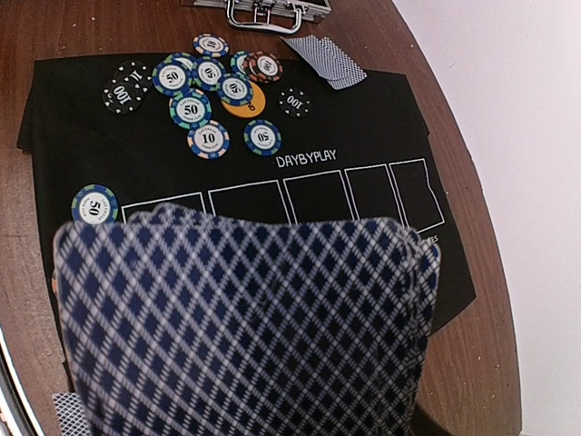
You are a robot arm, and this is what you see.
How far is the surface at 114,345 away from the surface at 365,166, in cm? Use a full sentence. The surface at 114,345 and the surface at 365,166 sit about 34.6 cm from each other.
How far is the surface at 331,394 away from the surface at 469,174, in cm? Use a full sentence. The surface at 331,394 and the surface at 469,174 sit about 55.3 cm from each other.
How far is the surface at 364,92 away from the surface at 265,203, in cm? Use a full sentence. The surface at 364,92 and the surface at 265,203 sit about 21.8 cm from each other.
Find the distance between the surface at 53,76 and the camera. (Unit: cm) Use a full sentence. From the viewpoint of this photo, the surface at 53,76 is 19.9 cm away.
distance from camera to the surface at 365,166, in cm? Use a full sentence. The distance between the lens and the surface at 365,166 is 35.6 cm.
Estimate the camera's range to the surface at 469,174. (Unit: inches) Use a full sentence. The surface at 469,174 is at a depth of 19.5 in.
